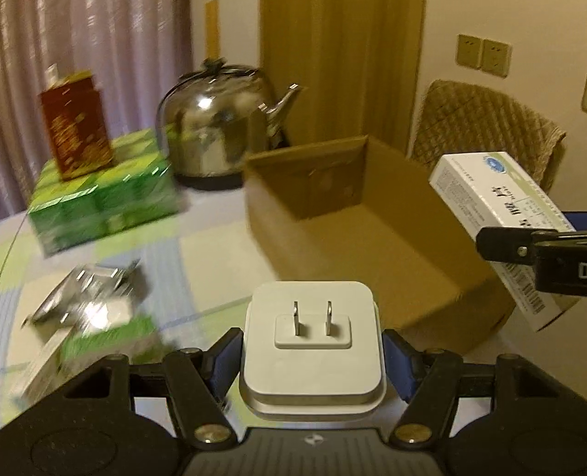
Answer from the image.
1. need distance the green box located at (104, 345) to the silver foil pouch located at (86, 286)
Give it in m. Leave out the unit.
0.128
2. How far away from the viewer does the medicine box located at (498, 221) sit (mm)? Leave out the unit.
178
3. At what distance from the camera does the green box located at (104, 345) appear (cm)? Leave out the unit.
29.3
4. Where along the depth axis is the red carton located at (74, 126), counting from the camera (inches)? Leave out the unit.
17.9
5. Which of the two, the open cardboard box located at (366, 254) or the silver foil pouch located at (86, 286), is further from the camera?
open cardboard box
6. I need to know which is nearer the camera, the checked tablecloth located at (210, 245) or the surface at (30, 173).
checked tablecloth located at (210, 245)
